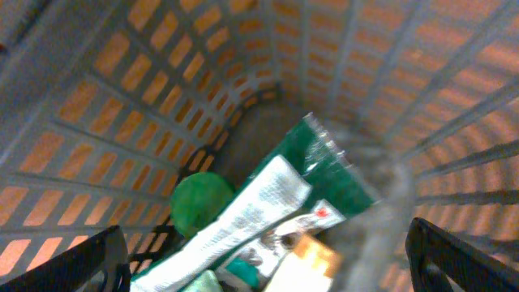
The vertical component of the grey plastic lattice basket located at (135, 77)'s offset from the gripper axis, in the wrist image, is 3.5 cm up.
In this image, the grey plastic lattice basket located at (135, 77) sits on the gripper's left.
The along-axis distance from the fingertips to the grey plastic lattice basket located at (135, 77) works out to 11.5 cm.
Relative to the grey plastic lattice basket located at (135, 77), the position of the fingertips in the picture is lower.
